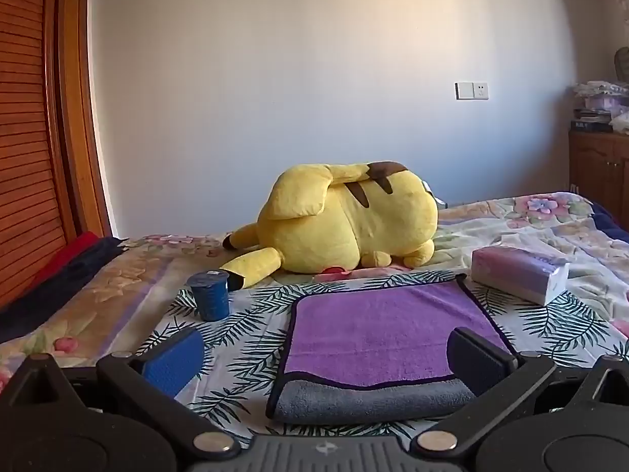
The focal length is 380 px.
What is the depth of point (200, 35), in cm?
157.7
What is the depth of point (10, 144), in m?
0.599
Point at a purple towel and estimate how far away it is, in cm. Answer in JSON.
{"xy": [378, 331], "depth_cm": 51.0}
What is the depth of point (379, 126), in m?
1.732
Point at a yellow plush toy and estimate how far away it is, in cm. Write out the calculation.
Position in the image: (344, 220)
Endpoints: (256, 220), (437, 215)
Apparent size = √((437 − 256)² + (220 − 215)²) = 181 px
Real size ≈ 38.5 cm
Distance from the camera = focal length × real size ÷ apparent size = 380 × 38.5 ÷ 181 = 80.8 cm
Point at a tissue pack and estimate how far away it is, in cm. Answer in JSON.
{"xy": [517, 272], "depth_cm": 55.2}
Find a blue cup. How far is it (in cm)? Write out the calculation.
Position in the image: (208, 294)
Endpoints: (207, 272), (209, 322)
Apparent size = √((209 − 207)² + (322 − 272)²) = 50 px
Real size ≈ 8.1 cm
Distance from the camera = focal length × real size ÷ apparent size = 380 × 8.1 ÷ 50 = 61.6 cm
